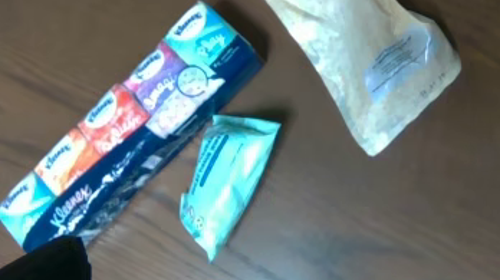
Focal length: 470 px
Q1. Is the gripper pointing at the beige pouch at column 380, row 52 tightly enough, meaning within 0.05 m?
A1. nope

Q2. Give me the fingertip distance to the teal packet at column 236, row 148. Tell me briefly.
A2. 0.300 m in a straight line.

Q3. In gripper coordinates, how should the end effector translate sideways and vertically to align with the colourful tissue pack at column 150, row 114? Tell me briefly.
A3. Move 0.111 m to the left and 0.117 m down.

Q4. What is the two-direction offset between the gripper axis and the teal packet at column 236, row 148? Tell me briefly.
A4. Go 0.036 m to the left and 0.139 m down.

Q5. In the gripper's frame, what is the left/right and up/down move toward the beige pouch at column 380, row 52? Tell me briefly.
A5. It's 0.085 m to the right and 0.067 m down.

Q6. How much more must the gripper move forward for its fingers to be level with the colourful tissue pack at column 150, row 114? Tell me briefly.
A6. Roughly 0.284 m ahead of the tips.

